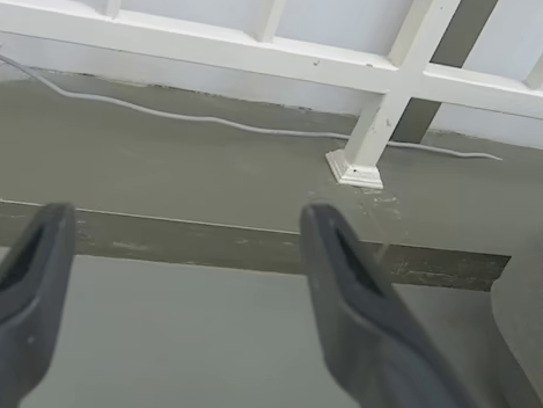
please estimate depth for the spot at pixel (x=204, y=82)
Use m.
Roughly 0.958 m.
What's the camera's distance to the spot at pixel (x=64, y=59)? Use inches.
Roughly 34.4 in.
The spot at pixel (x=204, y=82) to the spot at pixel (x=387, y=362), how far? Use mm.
Roughly 917 mm.
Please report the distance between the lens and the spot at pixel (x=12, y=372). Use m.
Roughly 0.074 m.
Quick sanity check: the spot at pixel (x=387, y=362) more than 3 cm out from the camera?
Yes.
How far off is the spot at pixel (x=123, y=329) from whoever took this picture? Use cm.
Roughly 62.1 cm.
